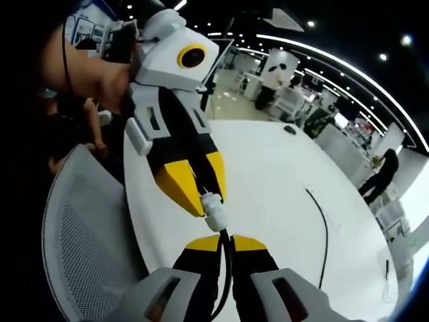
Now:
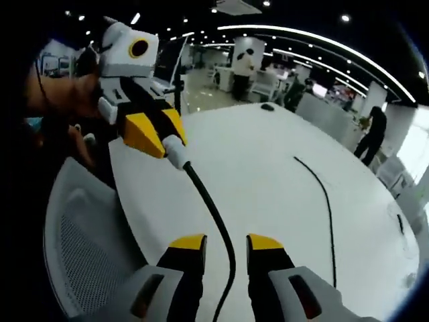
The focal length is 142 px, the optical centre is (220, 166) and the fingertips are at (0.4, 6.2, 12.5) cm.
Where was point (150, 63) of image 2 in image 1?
[200, 77]
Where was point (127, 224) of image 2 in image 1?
[131, 223]
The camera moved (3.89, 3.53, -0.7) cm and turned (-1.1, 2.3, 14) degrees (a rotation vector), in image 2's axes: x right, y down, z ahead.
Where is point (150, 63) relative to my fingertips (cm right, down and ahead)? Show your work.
Match in image 1: (200, 77)
Lens distortion: too large to triangulate
Depth: about 13.4 cm
Right of the camera: about -9.3 cm
Down from the camera: about -13.7 cm
Offset = (right, down, depth) - fingertips = (-9.3, -13.7, 13.4) - (0.4, 6.2, 12.5) = (-9.7, -19.9, 0.9) cm
Is that point where the fingertips would close? no
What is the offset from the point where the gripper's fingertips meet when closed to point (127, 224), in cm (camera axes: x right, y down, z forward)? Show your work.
Match in image 1: (131, 223)
Lens distortion: too large to triangulate
Depth: about 25.1 cm
Right of the camera: about -21.0 cm
Down from the camera: about 13.0 cm
Offset = (right, down, depth) - fingertips = (-21.0, 13.0, 25.1) - (0.4, 6.2, 12.5) = (-21.4, 6.8, 12.6) cm
Is that point where the fingertips would close? no
